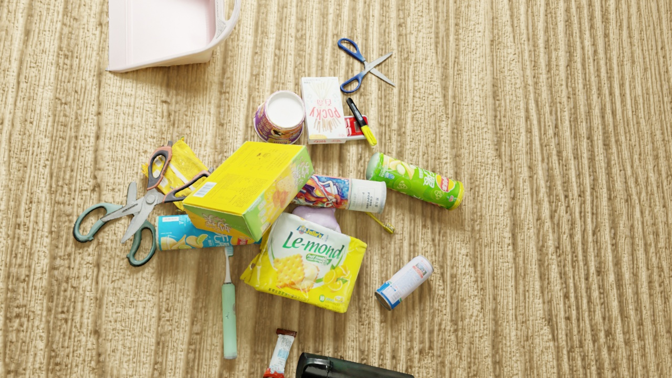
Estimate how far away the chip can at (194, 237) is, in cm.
96.0
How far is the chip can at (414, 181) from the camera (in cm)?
108.7
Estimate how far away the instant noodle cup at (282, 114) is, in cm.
101.9
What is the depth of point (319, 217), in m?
1.014
